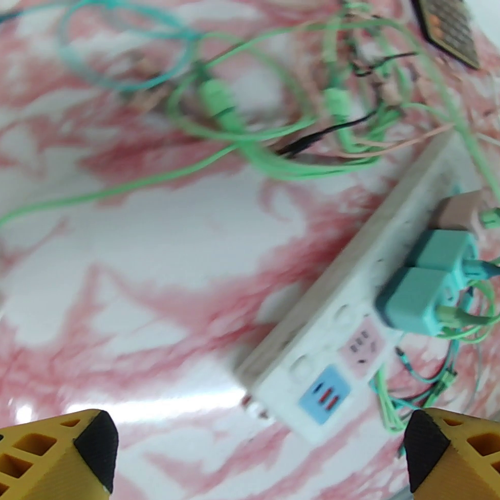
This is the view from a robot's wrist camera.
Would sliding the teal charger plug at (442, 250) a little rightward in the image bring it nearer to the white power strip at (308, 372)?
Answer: no
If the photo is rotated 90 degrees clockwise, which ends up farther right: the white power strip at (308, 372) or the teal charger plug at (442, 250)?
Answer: the teal charger plug
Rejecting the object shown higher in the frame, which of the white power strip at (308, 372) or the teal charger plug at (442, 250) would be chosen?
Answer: the white power strip
